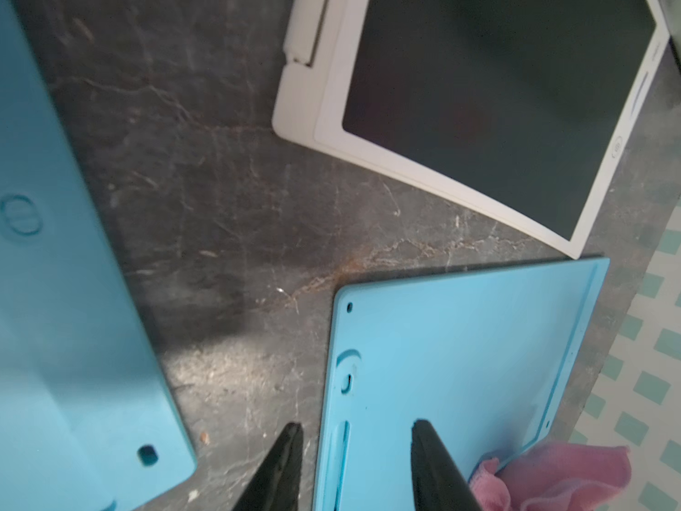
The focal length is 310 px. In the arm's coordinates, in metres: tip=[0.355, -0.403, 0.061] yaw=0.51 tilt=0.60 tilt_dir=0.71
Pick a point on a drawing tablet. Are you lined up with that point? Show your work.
Drawing tablet: at (492, 104)
Where the gripper would land, going straight down: (295, 365)
Offset right in the picture: about 0.100 m
Offset up in the picture: about 0.097 m
Picture right, in the arm's axes = (cos(yaw), sin(yaw)) = (cos(0.51), sin(0.51)) = (0.873, 0.488)
Picture up, in the arm's axes = (-sin(yaw), cos(yaw)) = (-0.488, 0.873)
Move = offset right * picture right + offset up * picture up = 0.100 * (0.873, 0.488) + 0.097 * (-0.488, 0.873) = (0.040, 0.133) m
Goal = tip + move = (0.355, -0.403) + (0.040, 0.133) = (0.395, -0.270) m
Length of the move = sqrt(0.040^2 + 0.133^2) = 0.139 m
Lined up (within 0.02 m)? 0.139 >= 0.02, so no
